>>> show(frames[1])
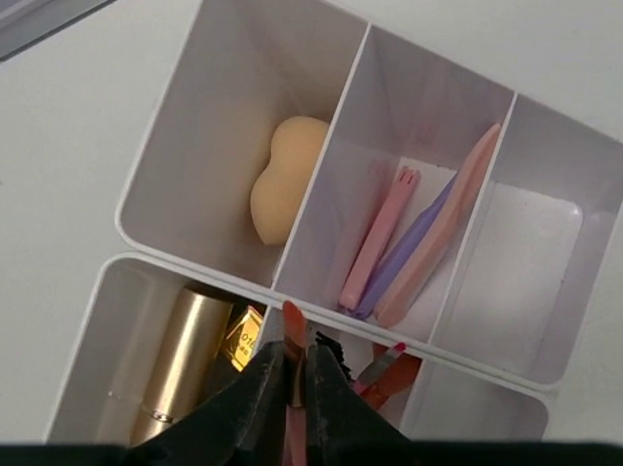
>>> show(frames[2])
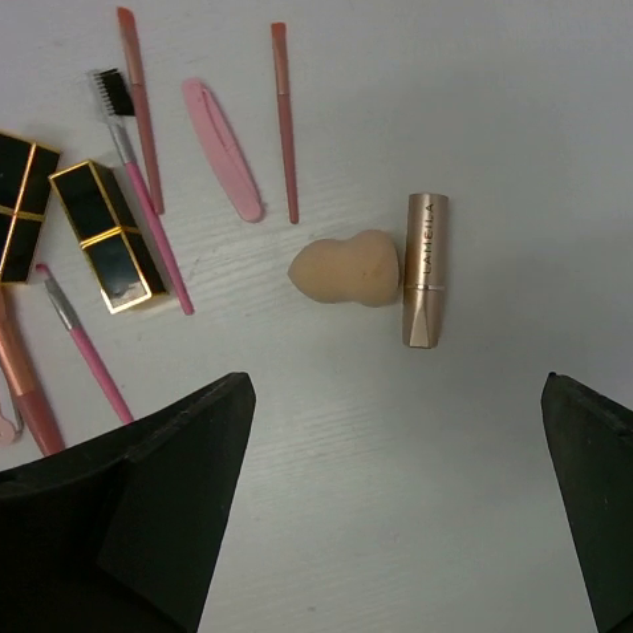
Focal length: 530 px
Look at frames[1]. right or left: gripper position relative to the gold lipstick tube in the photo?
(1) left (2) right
2

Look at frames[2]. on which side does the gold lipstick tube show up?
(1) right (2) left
1

